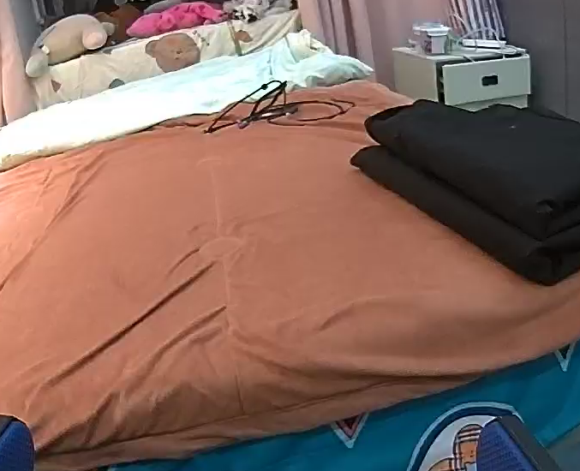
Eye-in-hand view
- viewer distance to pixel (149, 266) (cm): 62.5
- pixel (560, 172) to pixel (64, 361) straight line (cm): 53.7
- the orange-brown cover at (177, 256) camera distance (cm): 64.0
